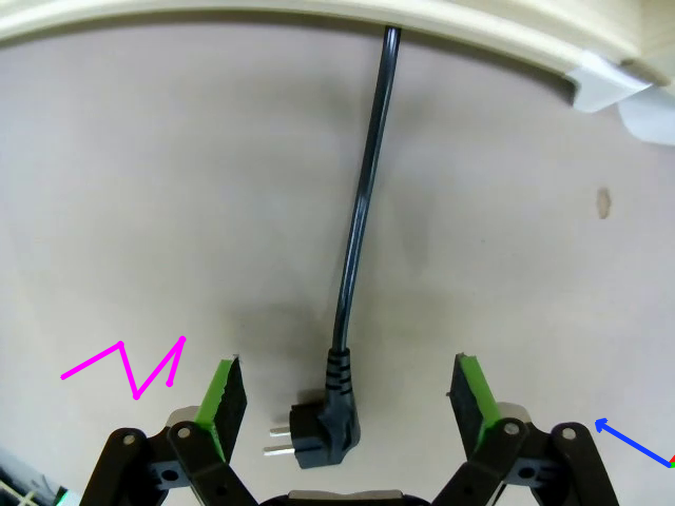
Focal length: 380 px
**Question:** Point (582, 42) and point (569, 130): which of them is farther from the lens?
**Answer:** Point (569, 130).

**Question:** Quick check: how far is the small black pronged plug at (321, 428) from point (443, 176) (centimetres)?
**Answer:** 13.7 centimetres.

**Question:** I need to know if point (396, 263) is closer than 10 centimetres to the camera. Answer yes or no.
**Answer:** No.

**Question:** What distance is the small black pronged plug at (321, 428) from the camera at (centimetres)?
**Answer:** 18.2 centimetres.

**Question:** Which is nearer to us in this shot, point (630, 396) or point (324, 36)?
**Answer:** Point (324, 36).

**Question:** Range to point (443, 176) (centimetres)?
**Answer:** 17.0 centimetres.

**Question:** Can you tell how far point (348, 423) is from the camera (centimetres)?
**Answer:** 18.0 centimetres.

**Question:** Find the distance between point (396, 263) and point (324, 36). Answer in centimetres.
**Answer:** 11.3 centimetres.

